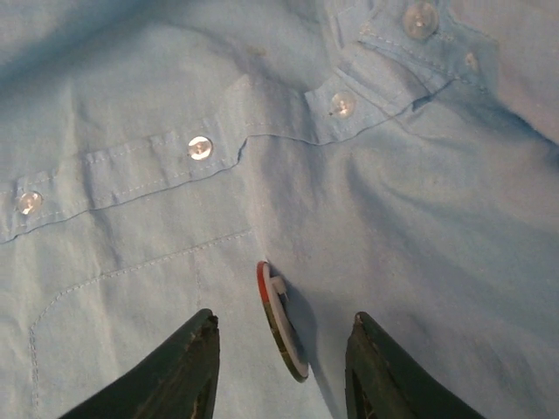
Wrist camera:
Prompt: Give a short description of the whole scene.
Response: A light blue button-up garment with visible stitching fills the view. A thin, flat object seen nearly edge-on stands on the fabric, with a small stub on one side. Two dark gripper fingers reach in from the bottom, one on either side of it.

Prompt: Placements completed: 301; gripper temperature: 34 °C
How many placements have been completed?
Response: 301 placements have been completed.

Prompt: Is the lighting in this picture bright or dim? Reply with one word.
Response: Dim

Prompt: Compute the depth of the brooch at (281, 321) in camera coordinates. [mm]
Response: 111 mm.

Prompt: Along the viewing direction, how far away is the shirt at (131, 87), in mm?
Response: 176 mm.

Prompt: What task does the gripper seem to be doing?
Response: Picking up or placing a small thin object

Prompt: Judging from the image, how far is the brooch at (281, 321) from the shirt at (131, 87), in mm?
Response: 142 mm.

